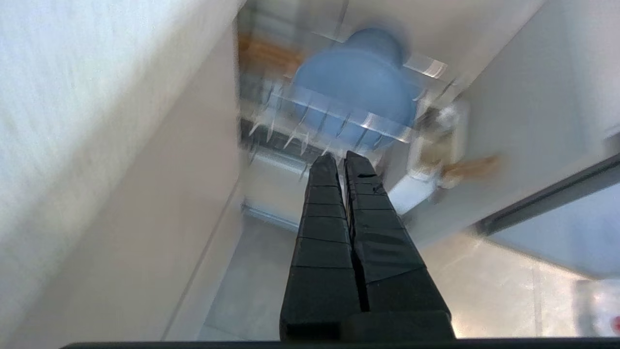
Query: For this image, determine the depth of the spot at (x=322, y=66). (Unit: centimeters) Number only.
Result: 47.7
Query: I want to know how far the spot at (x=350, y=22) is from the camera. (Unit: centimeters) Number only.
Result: 67.2
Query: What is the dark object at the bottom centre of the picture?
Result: A black two-fingered gripper
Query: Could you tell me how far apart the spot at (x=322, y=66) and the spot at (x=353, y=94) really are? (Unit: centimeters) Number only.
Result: 6.6
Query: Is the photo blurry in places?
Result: Yes, it is.
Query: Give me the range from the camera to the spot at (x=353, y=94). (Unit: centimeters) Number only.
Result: 49.7
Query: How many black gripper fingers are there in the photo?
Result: There are two black gripper fingers.
